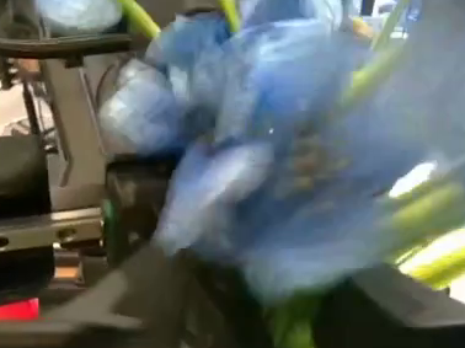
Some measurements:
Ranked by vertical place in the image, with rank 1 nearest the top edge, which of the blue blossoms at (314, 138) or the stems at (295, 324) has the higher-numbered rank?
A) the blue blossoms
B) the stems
B) the stems
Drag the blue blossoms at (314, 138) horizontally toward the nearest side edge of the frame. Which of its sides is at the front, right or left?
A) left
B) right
B) right
